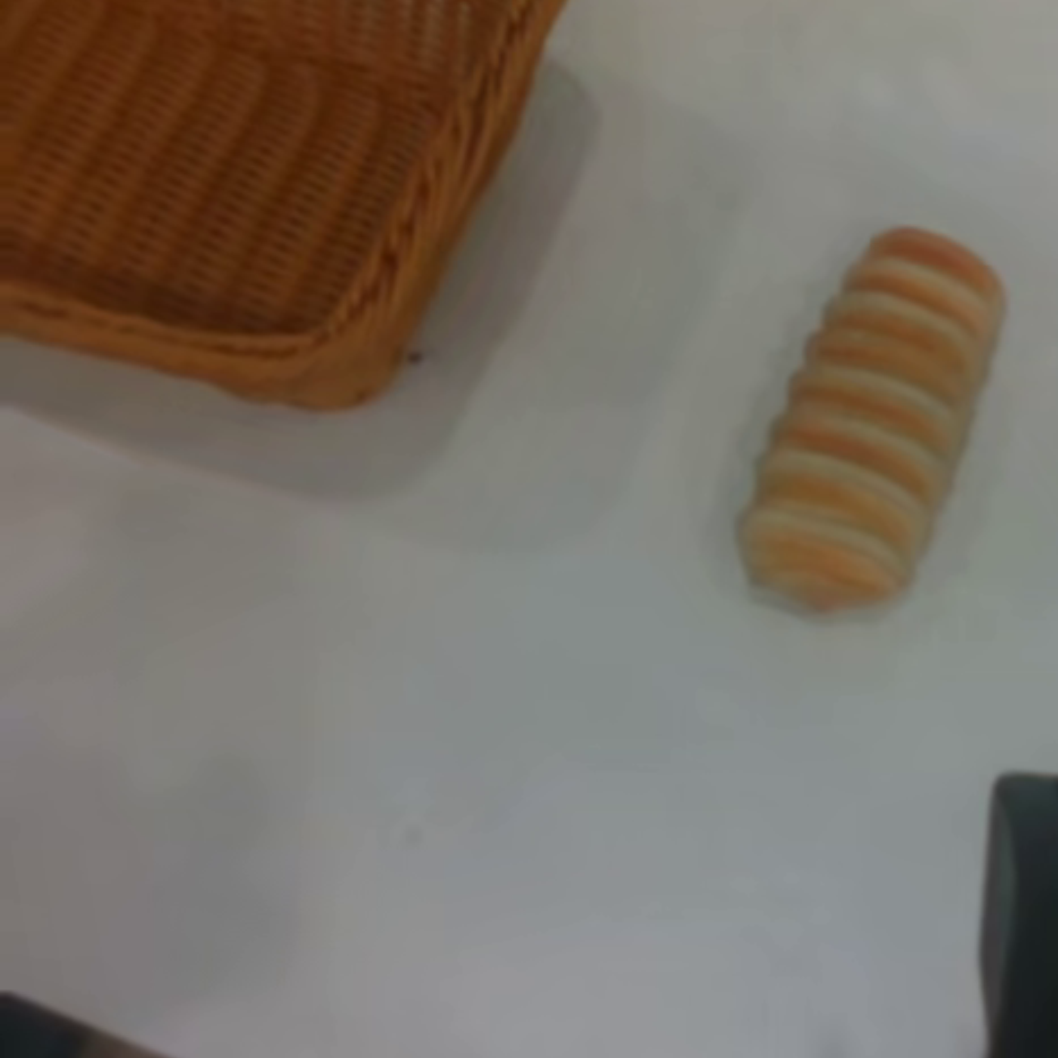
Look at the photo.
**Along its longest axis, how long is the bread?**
14.0 cm

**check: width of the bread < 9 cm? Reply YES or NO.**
YES

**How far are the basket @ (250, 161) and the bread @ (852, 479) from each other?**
25.5 cm

